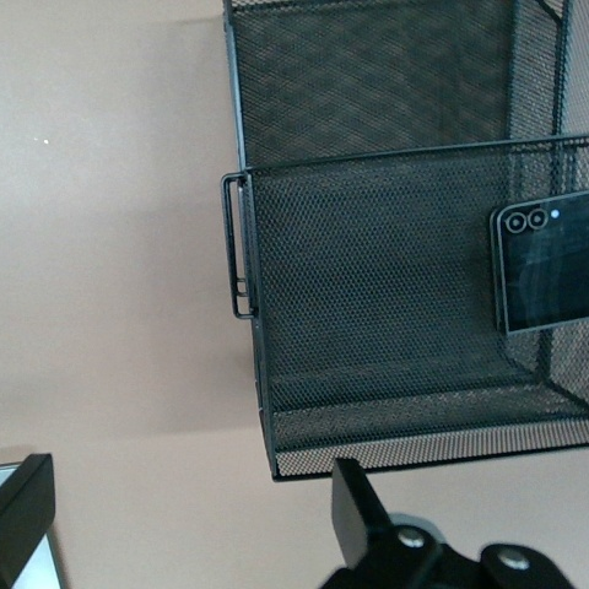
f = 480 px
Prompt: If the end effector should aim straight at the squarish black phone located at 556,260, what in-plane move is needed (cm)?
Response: 21.5 cm to the right, 6.7 cm up

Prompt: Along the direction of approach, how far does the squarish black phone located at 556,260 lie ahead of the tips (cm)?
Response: 13.5 cm

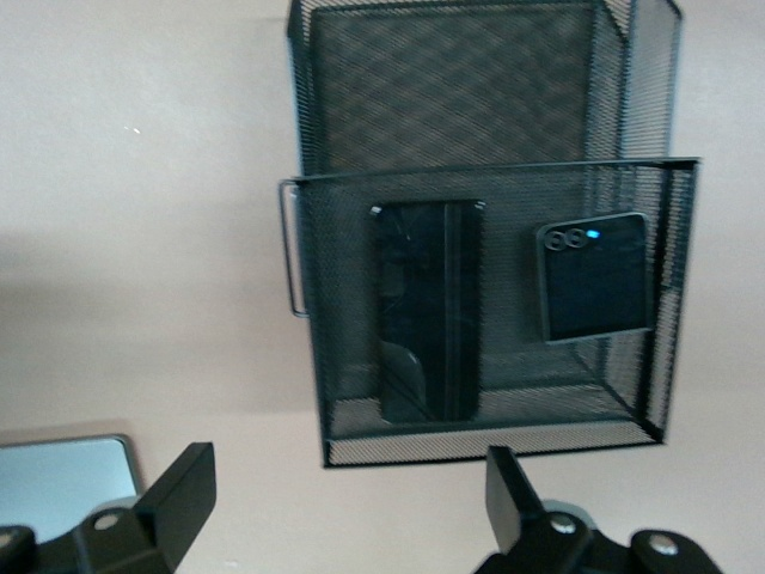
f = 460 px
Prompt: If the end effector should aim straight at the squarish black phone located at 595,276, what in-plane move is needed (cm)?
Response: 15.1 cm to the right, 5.1 cm up

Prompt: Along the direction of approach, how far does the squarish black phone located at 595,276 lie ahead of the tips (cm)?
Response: 14.6 cm

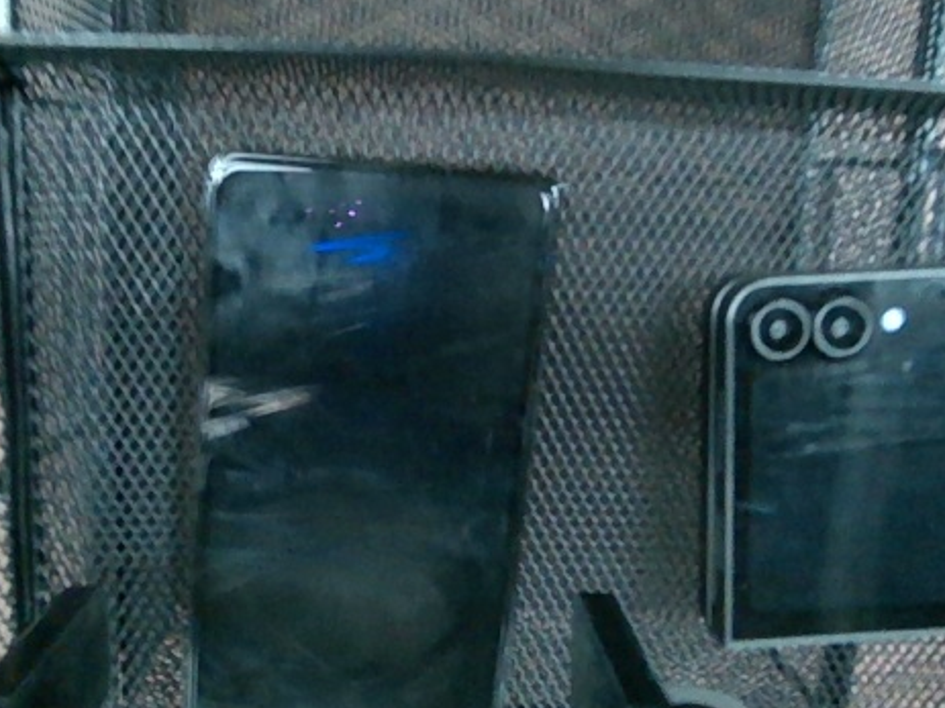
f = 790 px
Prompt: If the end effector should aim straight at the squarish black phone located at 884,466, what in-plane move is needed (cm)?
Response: 11.5 cm to the right, 2.9 cm up

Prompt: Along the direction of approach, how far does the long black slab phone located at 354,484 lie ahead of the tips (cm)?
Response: 0.8 cm

